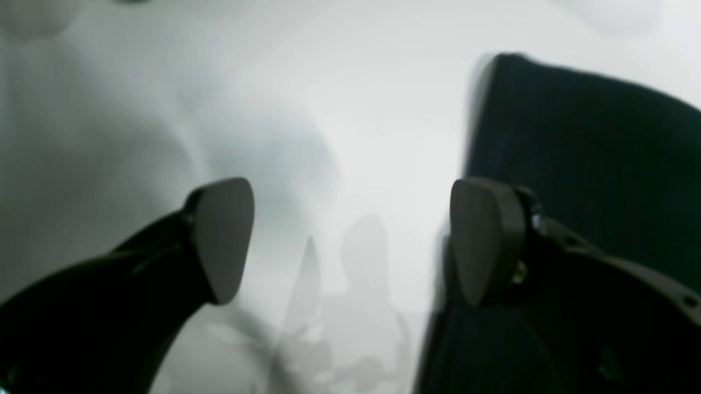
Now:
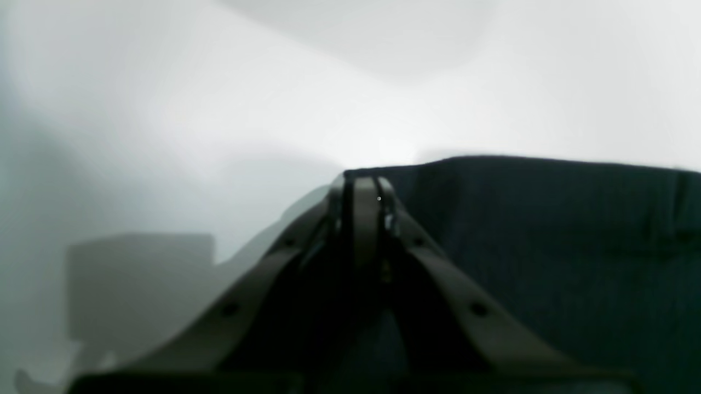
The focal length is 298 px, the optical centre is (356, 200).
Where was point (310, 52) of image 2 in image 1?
[545, 17]
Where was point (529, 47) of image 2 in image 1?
[696, 37]
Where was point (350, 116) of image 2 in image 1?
[562, 56]
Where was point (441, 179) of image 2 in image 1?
[619, 104]
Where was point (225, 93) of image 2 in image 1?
[490, 31]
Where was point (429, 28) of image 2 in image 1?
[625, 14]
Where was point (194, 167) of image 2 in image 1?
[463, 67]
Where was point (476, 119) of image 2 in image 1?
[649, 74]
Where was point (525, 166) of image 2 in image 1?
[682, 110]
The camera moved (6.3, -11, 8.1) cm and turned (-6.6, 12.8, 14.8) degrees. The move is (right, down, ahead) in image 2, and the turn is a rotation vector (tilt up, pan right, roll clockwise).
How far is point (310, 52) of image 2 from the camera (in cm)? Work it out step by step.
Same point in image 1: (545, 17)
Lens distortion: small
With the camera's turn undone = (545, 17) rotated by (6.6, -12.8, -14.8) degrees = (420, -48)
Shift in x = 420 - 310 = 110 px
Pixels from centre = 420 - 356 = 64 px
Depth = (focal length × move right - pixels from centre × move ahead) / shift = (298 × 6.3 - 64 × 8.1) / 110 = (1877.4 - 518.4) / 110 = 1359 / 110 = 12.4 cm
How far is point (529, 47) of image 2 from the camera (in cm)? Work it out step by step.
Same point in image 1: (696, 37)
Lens distortion: too large to triangulate
Depth by eye ≈ 13.5 cm
